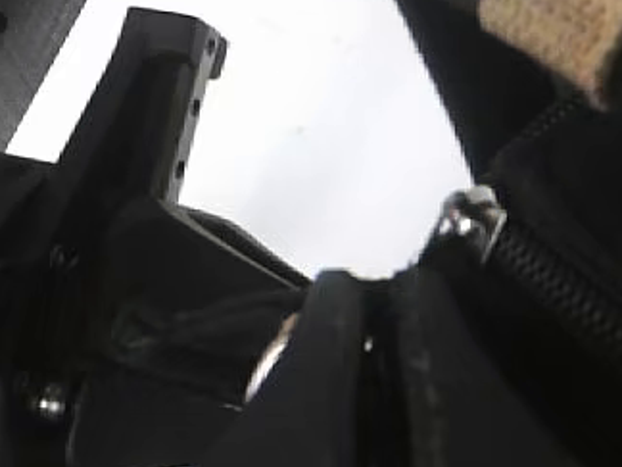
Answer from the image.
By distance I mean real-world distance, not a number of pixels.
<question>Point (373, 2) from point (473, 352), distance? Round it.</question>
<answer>Best guess: 0.35 meters.</answer>
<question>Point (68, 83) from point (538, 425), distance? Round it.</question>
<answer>Best guess: 0.62 meters.</answer>
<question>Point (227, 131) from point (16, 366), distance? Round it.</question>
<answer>Best guess: 0.32 meters.</answer>
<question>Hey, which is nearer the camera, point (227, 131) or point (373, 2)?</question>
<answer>Going with point (373, 2).</answer>
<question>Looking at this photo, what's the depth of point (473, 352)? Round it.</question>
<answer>Roughly 0.10 meters.</answer>
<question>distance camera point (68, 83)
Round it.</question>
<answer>About 0.66 meters from the camera.</answer>
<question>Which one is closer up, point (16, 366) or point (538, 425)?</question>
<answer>Point (538, 425).</answer>
